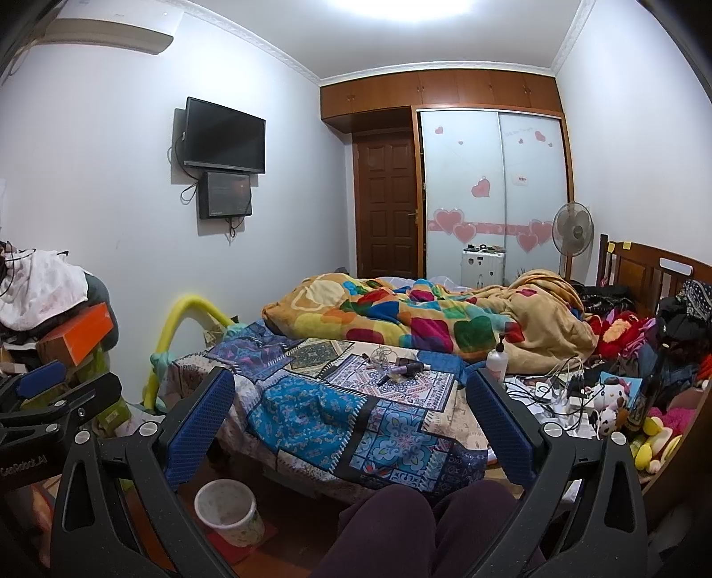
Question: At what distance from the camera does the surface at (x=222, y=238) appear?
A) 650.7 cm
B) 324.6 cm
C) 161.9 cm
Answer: C

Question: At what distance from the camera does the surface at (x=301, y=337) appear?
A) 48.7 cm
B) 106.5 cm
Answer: B

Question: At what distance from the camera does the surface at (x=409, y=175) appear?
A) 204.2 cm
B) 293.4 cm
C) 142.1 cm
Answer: B

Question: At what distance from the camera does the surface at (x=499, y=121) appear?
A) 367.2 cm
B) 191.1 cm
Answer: B

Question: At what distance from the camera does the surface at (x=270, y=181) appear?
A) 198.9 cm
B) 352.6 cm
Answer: A

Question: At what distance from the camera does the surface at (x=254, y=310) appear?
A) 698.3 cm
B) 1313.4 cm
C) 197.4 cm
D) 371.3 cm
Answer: C

